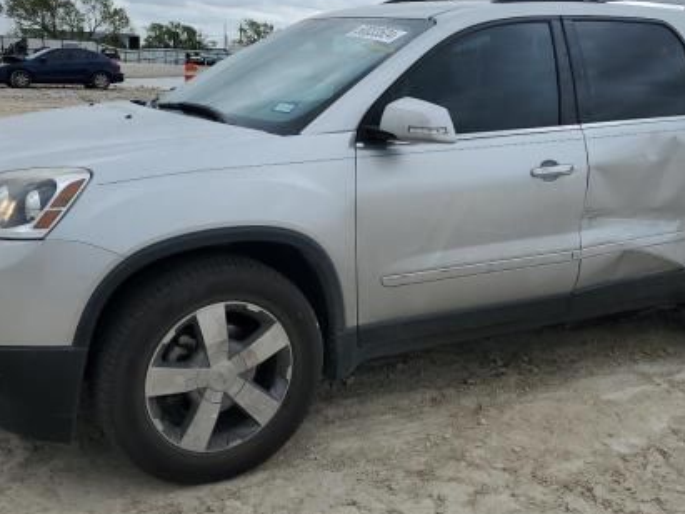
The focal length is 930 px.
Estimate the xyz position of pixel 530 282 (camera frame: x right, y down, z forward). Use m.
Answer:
(0.78, 0.11, 3.85)

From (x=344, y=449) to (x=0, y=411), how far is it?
1262 mm

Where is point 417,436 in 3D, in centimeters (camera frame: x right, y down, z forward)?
(30, 71, 372)

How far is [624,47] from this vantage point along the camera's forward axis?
4182 mm

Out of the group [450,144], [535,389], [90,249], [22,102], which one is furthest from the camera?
[22,102]

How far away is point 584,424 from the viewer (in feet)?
12.6

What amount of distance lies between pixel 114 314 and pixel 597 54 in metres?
2.39

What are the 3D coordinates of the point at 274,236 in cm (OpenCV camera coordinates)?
(-23, -7, 320)

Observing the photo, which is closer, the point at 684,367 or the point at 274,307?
the point at 274,307

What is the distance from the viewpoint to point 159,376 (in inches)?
122

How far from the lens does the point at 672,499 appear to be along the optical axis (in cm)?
325

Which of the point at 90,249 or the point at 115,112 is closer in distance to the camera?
the point at 90,249

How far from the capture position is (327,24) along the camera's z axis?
4295mm

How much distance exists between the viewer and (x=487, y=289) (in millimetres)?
3735

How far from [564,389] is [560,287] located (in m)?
0.55

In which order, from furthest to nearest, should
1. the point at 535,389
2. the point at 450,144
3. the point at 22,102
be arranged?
the point at 22,102 > the point at 535,389 > the point at 450,144

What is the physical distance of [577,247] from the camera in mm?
3915

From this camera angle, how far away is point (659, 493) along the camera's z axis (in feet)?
10.8

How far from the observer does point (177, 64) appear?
74039 mm

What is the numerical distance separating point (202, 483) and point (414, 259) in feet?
3.64

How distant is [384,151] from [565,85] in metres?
1.01

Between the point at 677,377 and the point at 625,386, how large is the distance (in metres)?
0.31
